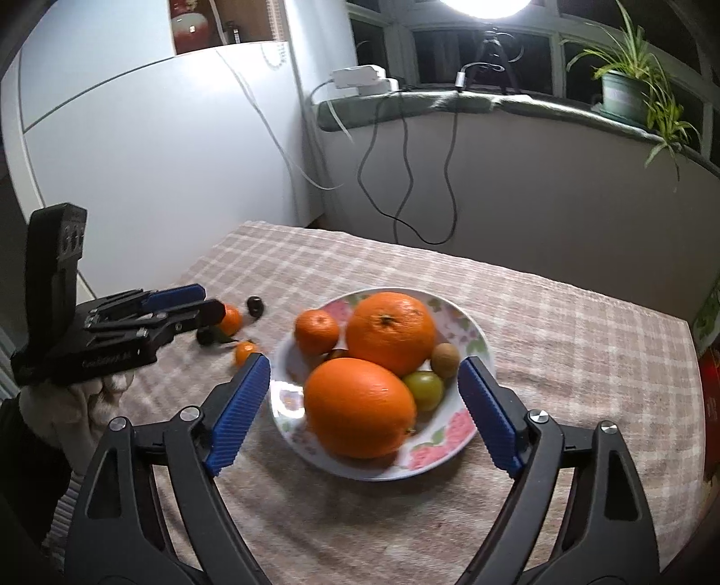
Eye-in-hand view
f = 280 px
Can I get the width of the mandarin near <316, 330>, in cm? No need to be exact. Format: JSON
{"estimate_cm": 4}
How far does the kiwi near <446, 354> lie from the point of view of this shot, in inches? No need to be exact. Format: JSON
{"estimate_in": 8}
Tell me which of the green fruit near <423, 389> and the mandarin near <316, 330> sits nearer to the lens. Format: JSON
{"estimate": "green fruit"}
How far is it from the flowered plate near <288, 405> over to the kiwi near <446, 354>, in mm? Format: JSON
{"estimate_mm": 128}
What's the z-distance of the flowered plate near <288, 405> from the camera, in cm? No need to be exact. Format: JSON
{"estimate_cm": 20}
